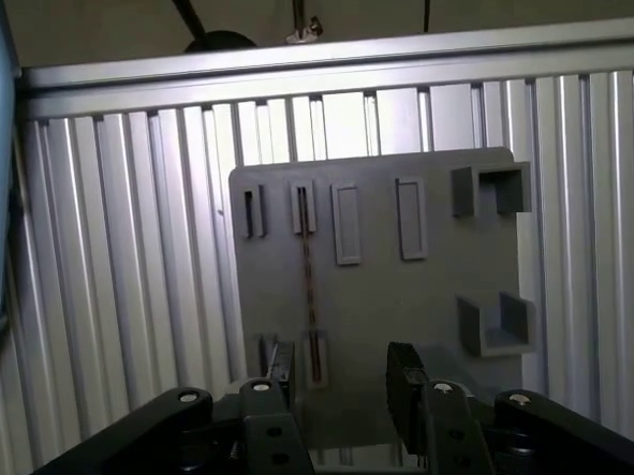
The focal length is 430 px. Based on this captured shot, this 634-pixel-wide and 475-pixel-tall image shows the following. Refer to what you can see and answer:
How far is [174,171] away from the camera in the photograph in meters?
0.308

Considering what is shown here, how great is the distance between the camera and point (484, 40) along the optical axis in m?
0.308

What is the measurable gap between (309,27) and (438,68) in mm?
521

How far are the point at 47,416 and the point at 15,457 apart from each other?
0.137ft

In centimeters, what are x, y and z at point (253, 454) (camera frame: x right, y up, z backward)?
(-1.2, -4.1, -7.9)

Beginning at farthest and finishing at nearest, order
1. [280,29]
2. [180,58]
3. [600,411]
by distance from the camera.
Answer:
[280,29] > [600,411] > [180,58]

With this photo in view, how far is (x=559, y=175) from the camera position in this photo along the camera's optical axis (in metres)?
0.318

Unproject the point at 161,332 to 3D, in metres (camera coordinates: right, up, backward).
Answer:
(-0.117, -0.072, -0.315)

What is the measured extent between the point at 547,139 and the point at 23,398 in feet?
1.446

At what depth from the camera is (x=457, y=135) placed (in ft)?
1.024

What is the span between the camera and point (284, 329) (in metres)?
0.310

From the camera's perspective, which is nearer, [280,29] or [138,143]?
[138,143]

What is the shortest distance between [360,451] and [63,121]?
332 millimetres

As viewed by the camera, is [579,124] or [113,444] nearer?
[113,444]

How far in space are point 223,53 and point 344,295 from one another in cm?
19.5

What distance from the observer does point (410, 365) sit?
0.131m

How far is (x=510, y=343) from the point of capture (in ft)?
0.935

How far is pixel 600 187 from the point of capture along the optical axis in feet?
1.043

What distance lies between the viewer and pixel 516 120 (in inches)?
12.33

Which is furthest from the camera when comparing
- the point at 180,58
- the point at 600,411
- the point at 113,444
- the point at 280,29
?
the point at 280,29

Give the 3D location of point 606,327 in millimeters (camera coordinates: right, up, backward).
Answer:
(221, -69, -324)

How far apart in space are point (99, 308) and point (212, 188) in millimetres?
125

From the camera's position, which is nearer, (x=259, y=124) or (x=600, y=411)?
(x=259, y=124)
